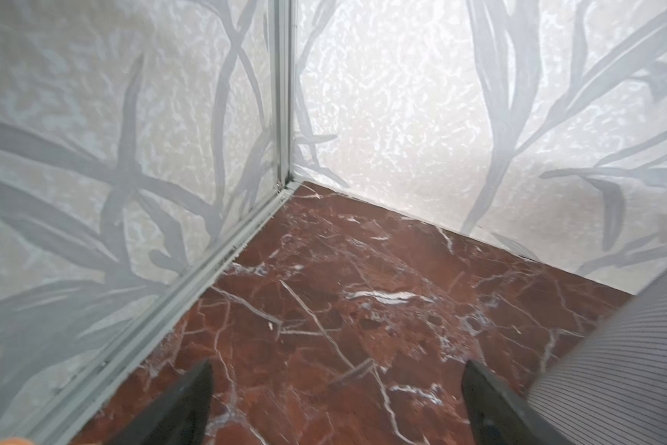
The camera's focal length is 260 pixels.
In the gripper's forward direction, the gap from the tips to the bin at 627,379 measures 5.2 cm.
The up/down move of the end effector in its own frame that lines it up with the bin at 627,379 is 7.9 cm down.
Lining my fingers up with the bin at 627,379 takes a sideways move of 20.3 cm to the right.
